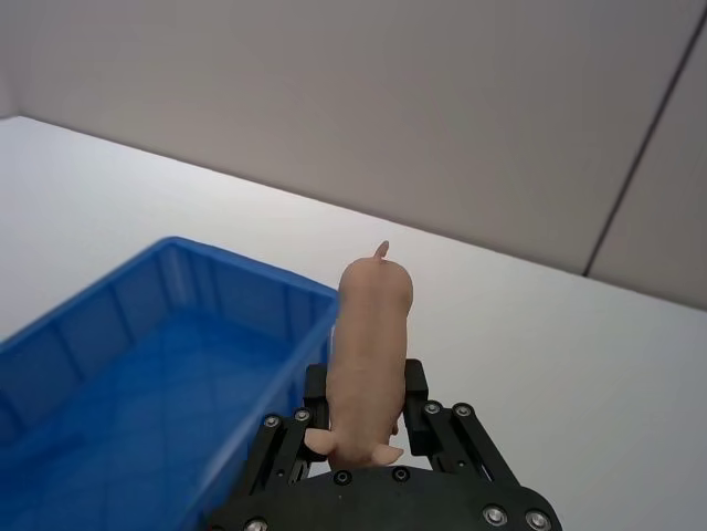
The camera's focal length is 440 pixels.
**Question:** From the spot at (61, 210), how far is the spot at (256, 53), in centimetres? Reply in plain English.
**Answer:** The spot at (256, 53) lies at a distance from the spot at (61, 210) of about 31.6 cm.

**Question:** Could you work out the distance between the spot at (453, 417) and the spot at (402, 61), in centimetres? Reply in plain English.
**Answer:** The spot at (402, 61) lies at a distance from the spot at (453, 417) of about 41.7 cm.

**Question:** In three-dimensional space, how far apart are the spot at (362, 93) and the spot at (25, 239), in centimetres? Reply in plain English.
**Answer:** The spot at (362, 93) and the spot at (25, 239) are 42.1 cm apart.

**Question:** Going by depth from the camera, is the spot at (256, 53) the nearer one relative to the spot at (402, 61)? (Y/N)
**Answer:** N

